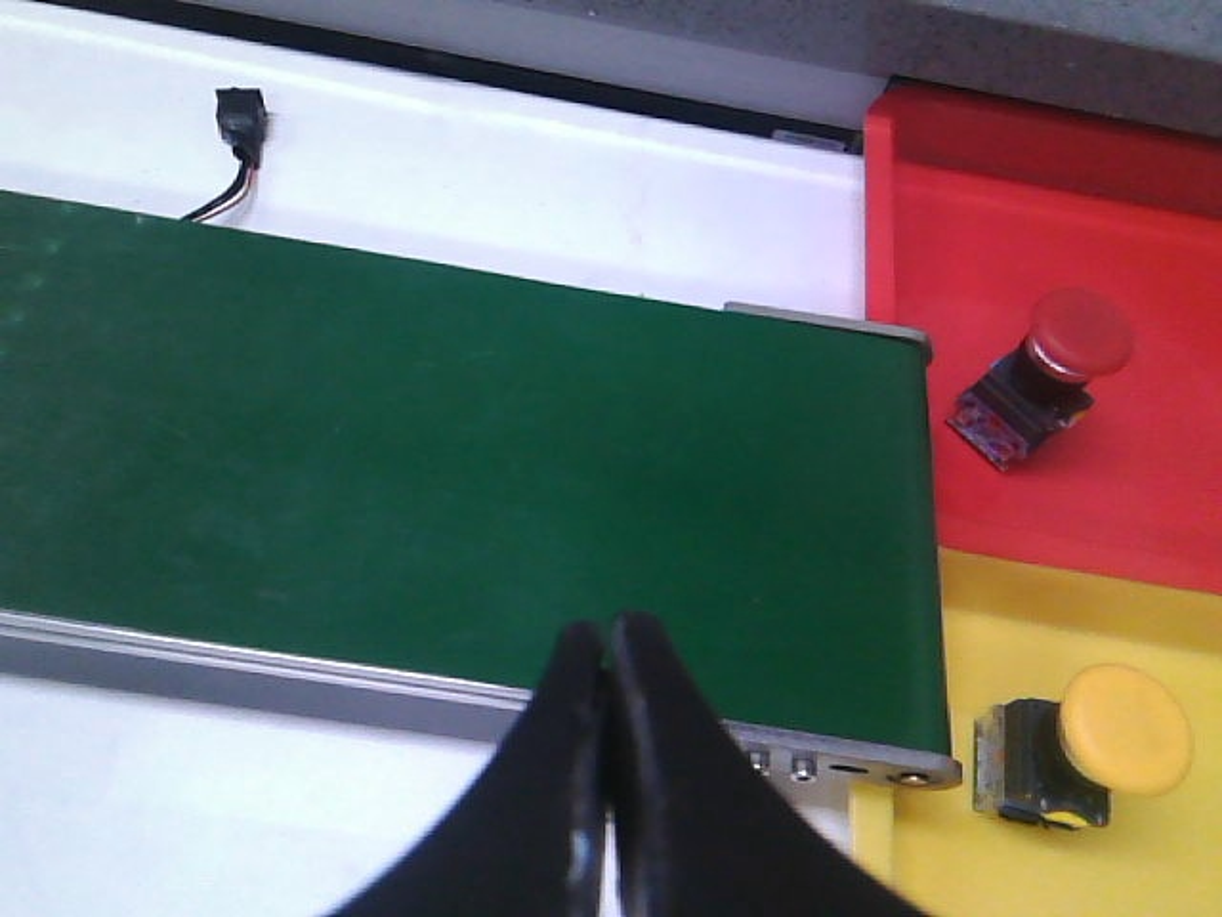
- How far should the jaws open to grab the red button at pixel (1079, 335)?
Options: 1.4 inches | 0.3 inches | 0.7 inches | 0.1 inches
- 1.4 inches
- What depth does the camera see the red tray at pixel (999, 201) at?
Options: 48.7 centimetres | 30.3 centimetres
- 48.7 centimetres
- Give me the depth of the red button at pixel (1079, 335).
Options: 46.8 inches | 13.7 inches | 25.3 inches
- 13.7 inches
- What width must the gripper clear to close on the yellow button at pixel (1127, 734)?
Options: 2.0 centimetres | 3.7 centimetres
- 3.7 centimetres
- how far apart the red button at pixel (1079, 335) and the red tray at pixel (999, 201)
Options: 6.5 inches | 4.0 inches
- 6.5 inches
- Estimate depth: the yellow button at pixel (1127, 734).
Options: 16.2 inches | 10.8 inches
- 10.8 inches
